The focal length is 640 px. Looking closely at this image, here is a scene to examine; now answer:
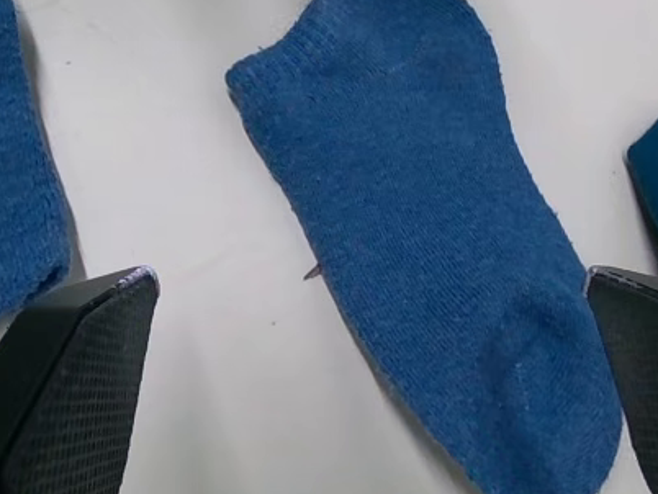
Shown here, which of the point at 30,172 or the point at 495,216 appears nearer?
the point at 30,172

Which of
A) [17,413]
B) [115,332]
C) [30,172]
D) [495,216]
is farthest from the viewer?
[495,216]

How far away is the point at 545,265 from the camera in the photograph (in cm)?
19.1

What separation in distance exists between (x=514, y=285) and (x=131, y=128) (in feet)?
0.390

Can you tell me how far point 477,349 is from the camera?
0.584ft

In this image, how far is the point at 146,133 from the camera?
181 millimetres

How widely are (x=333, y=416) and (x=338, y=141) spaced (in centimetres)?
7.9

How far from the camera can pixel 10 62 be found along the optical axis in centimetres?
16.8

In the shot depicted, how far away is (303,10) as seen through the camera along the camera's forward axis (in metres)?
0.212

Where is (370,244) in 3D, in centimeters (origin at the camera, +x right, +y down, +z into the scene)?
(1.2, -0.1, 18.2)

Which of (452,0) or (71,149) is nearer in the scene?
(71,149)

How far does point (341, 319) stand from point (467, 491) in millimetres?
55

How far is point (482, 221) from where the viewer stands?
192 millimetres

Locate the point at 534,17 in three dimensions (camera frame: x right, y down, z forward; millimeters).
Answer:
(79, -88, 242)

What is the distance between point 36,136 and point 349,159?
86 mm

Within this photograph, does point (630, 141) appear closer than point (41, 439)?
No

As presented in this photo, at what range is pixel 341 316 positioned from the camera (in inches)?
7.00

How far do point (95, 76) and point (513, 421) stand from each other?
0.498ft

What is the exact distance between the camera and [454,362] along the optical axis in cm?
17.6

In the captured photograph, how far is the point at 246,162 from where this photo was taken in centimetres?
18.7

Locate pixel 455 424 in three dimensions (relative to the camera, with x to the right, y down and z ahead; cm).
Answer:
(3.3, 4.7, 17.1)

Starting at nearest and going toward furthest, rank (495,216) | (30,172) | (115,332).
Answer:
(115,332)
(30,172)
(495,216)

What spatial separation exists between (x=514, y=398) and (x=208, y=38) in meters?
0.140
